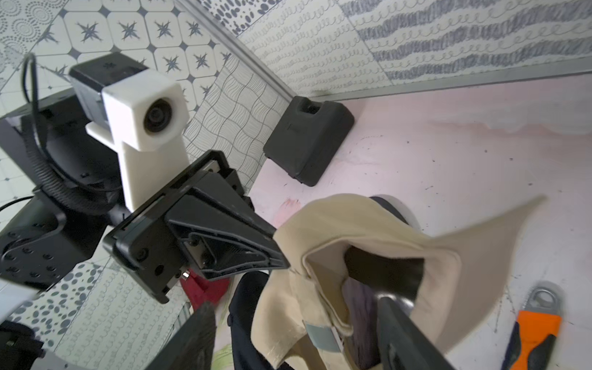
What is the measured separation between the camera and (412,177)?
40.9 centimetres

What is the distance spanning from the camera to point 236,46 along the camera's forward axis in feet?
2.35

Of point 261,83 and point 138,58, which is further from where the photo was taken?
point 261,83

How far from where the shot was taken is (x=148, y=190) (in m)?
0.16

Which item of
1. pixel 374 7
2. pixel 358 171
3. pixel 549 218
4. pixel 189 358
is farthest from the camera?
pixel 358 171

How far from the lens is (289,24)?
0.54 m

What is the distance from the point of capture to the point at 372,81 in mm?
577

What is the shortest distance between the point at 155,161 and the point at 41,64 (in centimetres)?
62.8

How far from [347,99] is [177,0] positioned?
1.688 ft

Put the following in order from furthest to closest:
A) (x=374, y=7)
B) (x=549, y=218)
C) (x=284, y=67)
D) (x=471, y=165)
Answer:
(x=284, y=67)
(x=374, y=7)
(x=471, y=165)
(x=549, y=218)

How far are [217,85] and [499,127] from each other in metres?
0.69

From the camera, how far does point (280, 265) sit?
15.4cm

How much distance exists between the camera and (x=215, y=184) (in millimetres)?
172

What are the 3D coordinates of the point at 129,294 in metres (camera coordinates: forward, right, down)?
(0.698, -0.475, 0.288)

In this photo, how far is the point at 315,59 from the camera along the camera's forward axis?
60.6cm

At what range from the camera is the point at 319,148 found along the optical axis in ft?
1.77

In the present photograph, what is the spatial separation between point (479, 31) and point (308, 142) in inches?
13.22

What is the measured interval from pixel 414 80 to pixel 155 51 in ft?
2.11

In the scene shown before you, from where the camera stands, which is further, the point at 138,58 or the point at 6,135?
the point at 138,58

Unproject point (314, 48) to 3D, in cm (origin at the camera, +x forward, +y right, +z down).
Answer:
(57.3, 4.4, -30.7)

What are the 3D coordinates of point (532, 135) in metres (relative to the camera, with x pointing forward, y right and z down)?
(0.313, 0.303, -0.060)

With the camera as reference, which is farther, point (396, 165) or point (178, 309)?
point (178, 309)

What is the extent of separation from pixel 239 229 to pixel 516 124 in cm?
39.3
